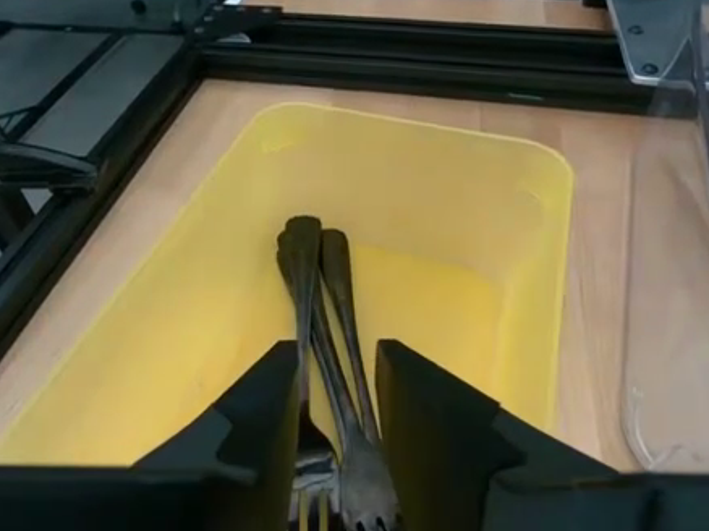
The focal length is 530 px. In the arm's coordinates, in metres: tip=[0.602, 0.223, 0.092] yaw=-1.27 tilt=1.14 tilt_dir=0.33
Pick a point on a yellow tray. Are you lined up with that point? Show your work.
Yellow tray: pixel (525, 151)
Spot straight below the gripper: (335, 514)
Error right in the picture ≈ 0.079 m
Error up in the picture ≈ 0.107 m
Picture right, in the arm's axes = (cos(yaw), sin(yaw)) = (cos(-1.27), sin(-1.27)) = (0.296, -0.955)
Picture up, in the arm's axes = (-sin(yaw), cos(yaw)) = (0.955, 0.296)
Move = error right × picture right + error up × picture up = 0.079 × (0.296, -0.955) + 0.107 × (0.955, 0.296) = (0.126, -0.044) m
Target = tip + move = (0.602, 0.223) + (0.126, -0.044) = (0.728, 0.179) m
Distance to move = √(0.126² + (-0.044)²) = 0.133 m
Lined up (within 0.02 m)? 0.133 ≥ 0.02, so no
